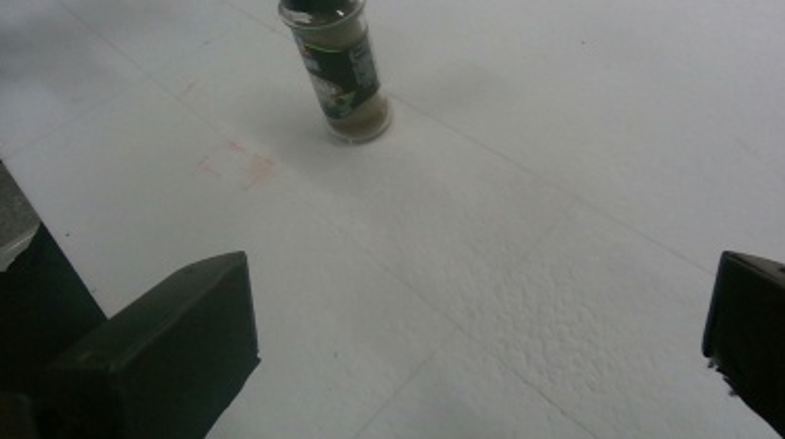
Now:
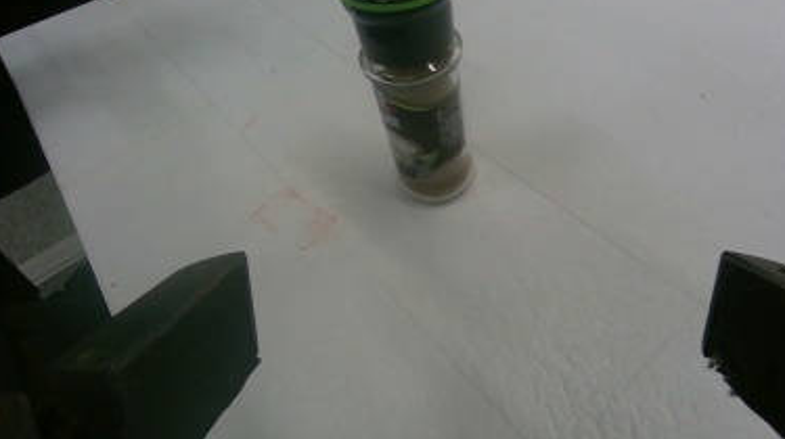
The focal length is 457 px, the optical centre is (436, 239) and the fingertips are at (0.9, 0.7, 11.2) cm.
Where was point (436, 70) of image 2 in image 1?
[344, 14]
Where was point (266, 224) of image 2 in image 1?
[210, 172]
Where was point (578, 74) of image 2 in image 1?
[479, 30]
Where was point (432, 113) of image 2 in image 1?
[345, 55]
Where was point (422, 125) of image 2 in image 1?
[338, 65]
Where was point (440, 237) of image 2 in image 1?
[365, 168]
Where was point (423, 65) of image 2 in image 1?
[333, 11]
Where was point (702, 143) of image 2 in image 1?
[583, 80]
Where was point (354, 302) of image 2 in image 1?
[293, 225]
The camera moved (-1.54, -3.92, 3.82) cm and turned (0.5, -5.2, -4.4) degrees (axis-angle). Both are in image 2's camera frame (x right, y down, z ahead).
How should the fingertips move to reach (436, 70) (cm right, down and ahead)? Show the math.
Same point in image 1: (344, 14)
Lens distortion: small
Without the rotation = (344, 14) rotated by (-0.5, 5.2, 4.4) degrees = (404, 17)
Parallax in y = 17 − 70 = -53 px
Pixels from centre = 17 − 239 = -222 px
Depth = (focal length × move down − pixels from centre × move ahead) ÷ parallax = (457 × (-3.92) − (-222) × 3.82) ÷ (-53) = (-1791.44 − (-848.04)) ÷ (-53) = -943.4 ÷ (-53) = 17.8 cm
Right of the camera = (x − centre x) × depth ÷ focal length = (436 − 436) × 17.8 ÷ 457 = 0.0 cm
Down from the camera = (y − centre y) × depth ÷ focal length = (70 − 239) × 17.8 ÷ 457 = -6.6 cm
Offset = (right, down, depth) − fingertips = (0.0, -6.6, 17.8) − (0.9, 0.7, 11.2) = (-0.9, -7.3, 6.6) cm
Would the fingertips close on that exact spot? no
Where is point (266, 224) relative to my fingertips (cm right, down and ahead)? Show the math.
Same point in image 1: (210, 172)
Lens distortion: small
Without the rotation = (210, 172) rotated by (-0.5, 5.2, 4.4) degrees = (265, 164)
Parallax in y = 164 − 224 = -60 px
Pixels from centre = 164 − 239 = -75 px
Depth = (focal length × move down − pixels from centre × move ahead) ÷ parallax = (457 × (-3.92) − (-75) × 3.82) ÷ (-60) = (-1791.44 − (-286.5)) ÷ (-60) = -1504.94 ÷ (-60) = 25.1 cm
Right of the camera = (x − centre x) × depth ÷ focal length = (266 − 436) × 25.1 ÷ 457 = -9.3 cm
Down from the camera = (y − centre y) × depth ÷ focal length = (224 − 239) × 25.1 ÷ 457 = -0.8 cm
Offset = (right, down, depth) − fingertips = (-9.3, -0.8, 25.1) − (0.9, 0.7, 11.2) = (-10.2, -1.5, 13.9) cm
Would the fingertips close on that exact spot? no
